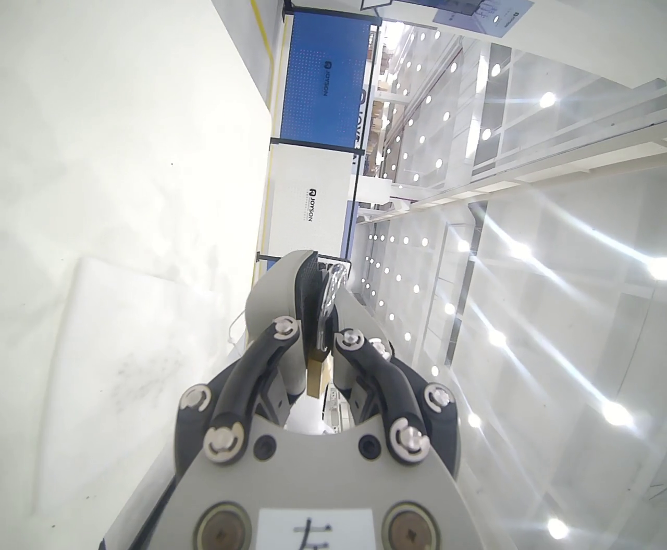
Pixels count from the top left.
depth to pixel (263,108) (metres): 0.54
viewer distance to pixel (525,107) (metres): 6.03
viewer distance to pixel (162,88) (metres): 0.23
